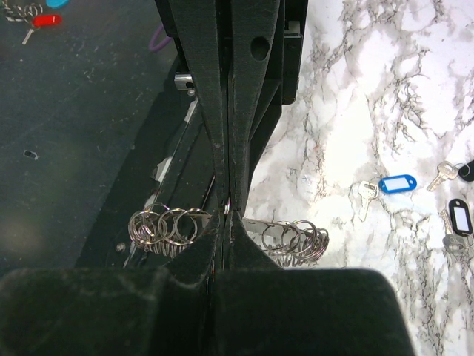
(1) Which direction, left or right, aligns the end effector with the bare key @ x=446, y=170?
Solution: right
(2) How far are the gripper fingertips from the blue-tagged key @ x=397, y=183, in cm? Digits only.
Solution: 30.9
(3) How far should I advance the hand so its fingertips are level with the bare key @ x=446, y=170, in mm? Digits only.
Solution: 171
